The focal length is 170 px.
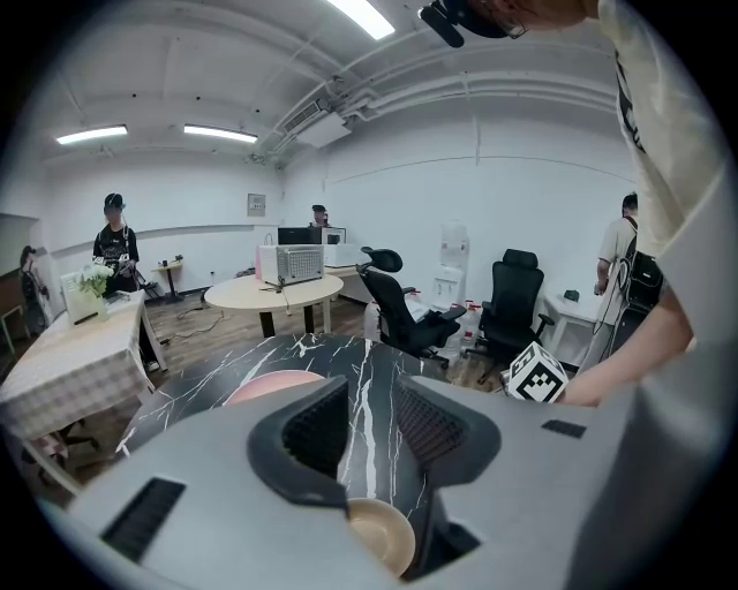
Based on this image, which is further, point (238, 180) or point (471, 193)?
point (238, 180)

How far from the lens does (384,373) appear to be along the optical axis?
44.6cm

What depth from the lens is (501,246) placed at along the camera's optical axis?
5.004ft

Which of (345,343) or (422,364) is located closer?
(422,364)

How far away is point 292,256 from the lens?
1103 millimetres

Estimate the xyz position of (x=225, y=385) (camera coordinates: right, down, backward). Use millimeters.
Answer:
(-362, 228, -334)

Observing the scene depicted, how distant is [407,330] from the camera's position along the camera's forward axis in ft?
3.597

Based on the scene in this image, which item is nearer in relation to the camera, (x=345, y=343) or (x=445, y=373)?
(x=345, y=343)

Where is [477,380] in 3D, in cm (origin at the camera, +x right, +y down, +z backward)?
(96.1, 76.8, -131.3)

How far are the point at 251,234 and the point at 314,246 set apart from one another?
3.524 m

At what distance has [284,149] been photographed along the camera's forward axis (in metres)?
2.906

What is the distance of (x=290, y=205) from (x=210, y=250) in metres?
2.086

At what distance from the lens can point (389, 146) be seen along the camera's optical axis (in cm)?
200.9

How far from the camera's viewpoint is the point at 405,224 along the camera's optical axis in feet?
6.940

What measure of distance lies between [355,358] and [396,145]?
2.697 meters

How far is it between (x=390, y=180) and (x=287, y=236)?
5.232ft

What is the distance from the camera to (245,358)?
1.444 feet

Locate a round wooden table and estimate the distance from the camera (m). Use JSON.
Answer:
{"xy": [271, 294], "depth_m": 0.940}
